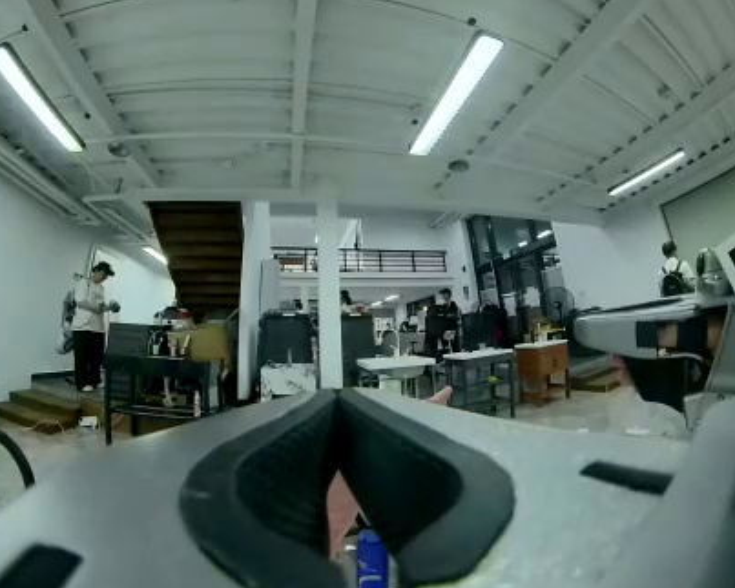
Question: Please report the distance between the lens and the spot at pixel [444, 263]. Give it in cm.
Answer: ~576.5 cm

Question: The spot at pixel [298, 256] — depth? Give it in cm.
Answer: ~524.7 cm

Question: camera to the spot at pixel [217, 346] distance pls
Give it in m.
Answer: ~2.503 m

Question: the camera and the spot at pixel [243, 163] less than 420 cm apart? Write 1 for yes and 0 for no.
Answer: 1

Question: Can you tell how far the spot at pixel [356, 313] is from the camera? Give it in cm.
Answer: ~319.6 cm

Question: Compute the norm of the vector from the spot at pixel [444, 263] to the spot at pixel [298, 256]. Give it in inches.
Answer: ~119.3 in

